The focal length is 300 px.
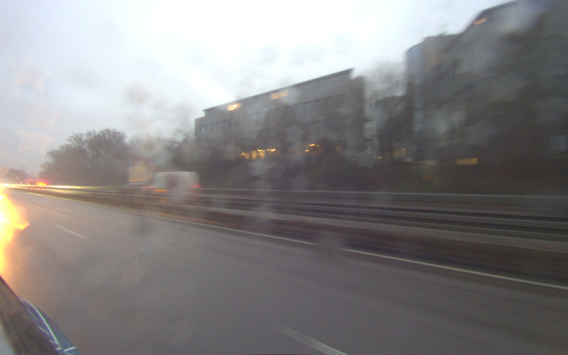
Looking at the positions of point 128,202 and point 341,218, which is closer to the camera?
point 341,218

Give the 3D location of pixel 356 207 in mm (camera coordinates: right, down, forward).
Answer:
(2153, 848, 8242)

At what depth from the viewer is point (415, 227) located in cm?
651

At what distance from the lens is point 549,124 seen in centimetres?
1856

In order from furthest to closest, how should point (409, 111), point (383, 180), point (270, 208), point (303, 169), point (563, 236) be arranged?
point (303, 169) > point (383, 180) > point (409, 111) > point (270, 208) > point (563, 236)

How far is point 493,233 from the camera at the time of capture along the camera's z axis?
223 inches

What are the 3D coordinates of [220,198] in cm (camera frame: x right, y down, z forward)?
(-260, 95, 1297)

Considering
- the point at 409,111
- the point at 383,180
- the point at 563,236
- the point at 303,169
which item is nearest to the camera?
the point at 563,236

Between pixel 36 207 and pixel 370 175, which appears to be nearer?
pixel 36 207

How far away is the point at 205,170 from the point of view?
157 feet

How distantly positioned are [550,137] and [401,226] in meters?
19.6

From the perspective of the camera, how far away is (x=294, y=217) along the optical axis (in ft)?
32.0

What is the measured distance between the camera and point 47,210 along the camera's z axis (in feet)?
53.8

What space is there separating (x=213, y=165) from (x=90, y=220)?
32537 millimetres

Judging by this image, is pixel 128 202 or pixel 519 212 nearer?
pixel 519 212

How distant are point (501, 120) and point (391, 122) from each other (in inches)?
353

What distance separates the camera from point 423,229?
291 inches

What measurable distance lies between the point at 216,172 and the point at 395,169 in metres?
25.2

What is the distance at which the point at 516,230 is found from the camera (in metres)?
5.33

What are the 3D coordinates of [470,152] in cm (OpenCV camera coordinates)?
(1626, -202, 2512)

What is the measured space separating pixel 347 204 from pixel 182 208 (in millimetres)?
10494

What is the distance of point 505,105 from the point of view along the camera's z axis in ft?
65.8

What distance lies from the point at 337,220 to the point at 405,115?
66.2 ft
